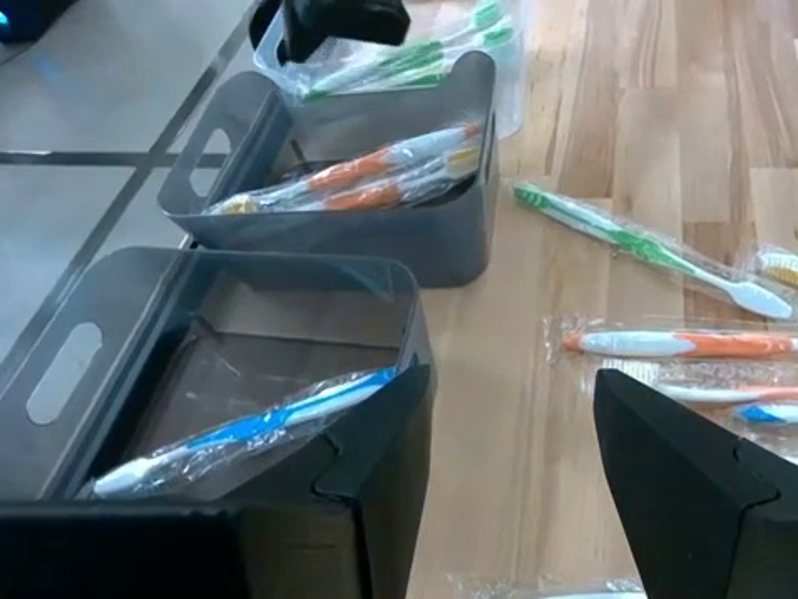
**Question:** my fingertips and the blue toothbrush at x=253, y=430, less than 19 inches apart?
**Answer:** Yes.

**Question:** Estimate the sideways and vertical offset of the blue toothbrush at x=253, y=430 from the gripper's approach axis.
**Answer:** 5.3 inches to the left / 4.5 inches down.

